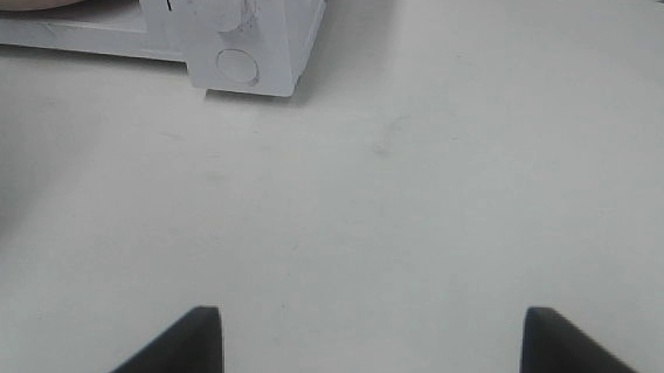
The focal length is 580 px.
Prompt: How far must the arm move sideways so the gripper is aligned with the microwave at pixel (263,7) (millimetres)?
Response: 79 mm to the left

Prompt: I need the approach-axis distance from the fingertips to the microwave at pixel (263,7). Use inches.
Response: ~15.0 in

